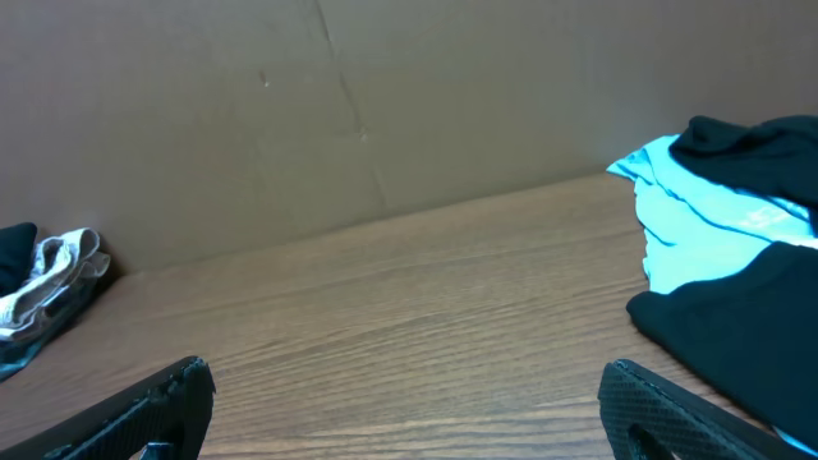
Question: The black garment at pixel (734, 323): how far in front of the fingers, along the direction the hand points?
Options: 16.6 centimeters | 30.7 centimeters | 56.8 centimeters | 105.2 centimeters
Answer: 16.6 centimeters

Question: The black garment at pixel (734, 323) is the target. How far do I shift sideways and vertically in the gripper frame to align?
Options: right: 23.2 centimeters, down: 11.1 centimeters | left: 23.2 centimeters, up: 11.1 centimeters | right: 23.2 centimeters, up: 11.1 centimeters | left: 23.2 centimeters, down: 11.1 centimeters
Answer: right: 23.2 centimeters, down: 11.1 centimeters

